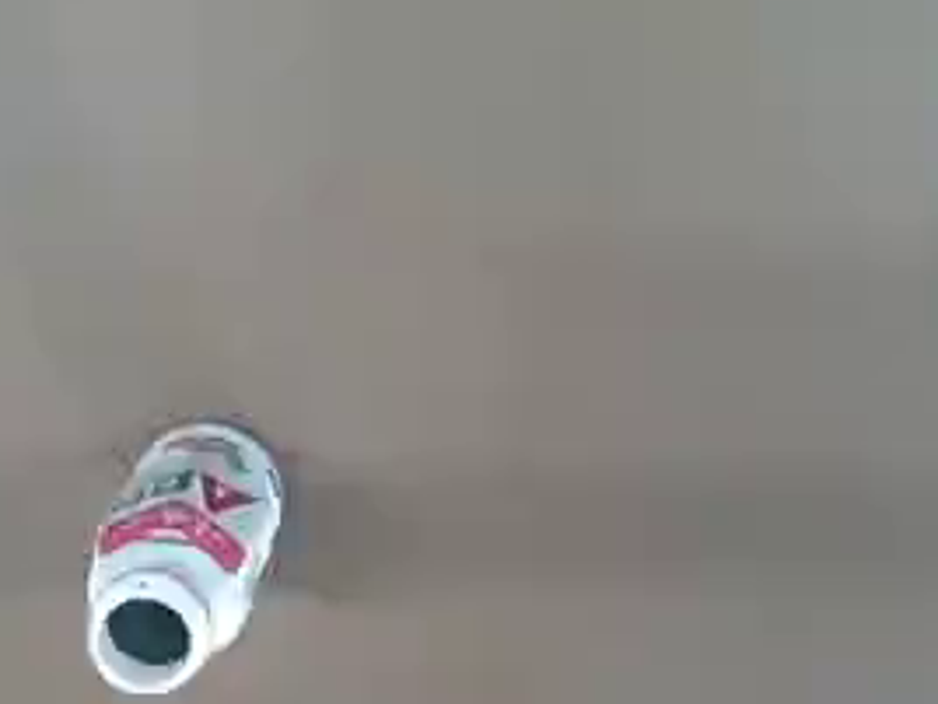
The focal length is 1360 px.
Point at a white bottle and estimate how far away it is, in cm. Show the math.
Position in the image: (180, 555)
Edge pixels: (98, 531), (256, 587)
Apparent size = sqrt((256 - 98)^2 + (587 - 531)^2) = 168 px
Actual size ≈ 6.0 cm
Depth = focal length * actual size / apparent size = 1360 * 6.0 / 168 = 48.6 cm
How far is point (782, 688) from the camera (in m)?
0.633
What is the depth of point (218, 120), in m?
0.584
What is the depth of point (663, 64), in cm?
57.2
